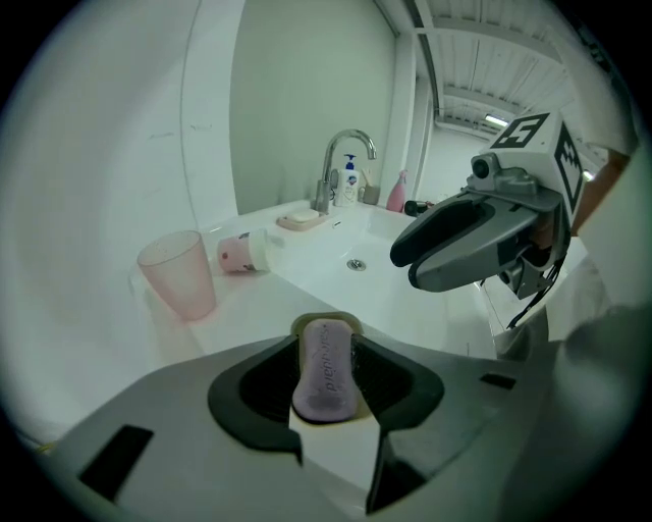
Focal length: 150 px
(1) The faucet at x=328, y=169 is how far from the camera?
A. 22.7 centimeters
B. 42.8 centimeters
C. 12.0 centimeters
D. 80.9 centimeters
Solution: B
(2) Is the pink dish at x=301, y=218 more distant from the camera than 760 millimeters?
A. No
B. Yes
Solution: A
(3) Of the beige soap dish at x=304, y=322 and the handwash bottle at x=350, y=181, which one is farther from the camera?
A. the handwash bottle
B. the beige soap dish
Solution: A
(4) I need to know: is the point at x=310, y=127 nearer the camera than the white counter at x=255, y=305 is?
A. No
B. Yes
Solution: A
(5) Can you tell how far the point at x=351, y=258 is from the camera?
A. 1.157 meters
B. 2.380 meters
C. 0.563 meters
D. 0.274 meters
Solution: C
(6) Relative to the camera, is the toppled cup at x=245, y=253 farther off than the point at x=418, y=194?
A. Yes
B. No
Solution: B
